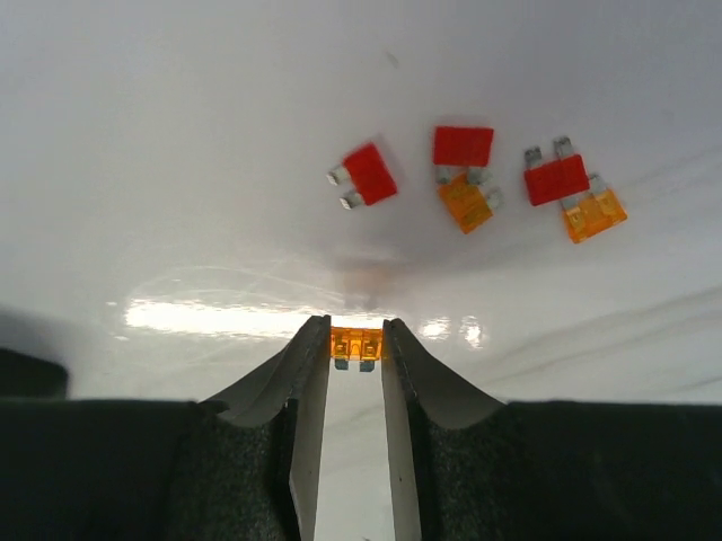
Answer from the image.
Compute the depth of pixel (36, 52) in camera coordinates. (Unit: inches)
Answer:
5.5 inches or so.
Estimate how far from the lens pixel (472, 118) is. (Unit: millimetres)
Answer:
Estimated at 142 millimetres.
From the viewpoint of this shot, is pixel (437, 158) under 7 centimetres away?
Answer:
no
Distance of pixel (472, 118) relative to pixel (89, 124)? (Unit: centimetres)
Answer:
They're about 12.8 centimetres apart.
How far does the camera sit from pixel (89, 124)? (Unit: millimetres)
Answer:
Roughly 148 millimetres.
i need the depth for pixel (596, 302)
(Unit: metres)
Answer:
0.168 metres or so.
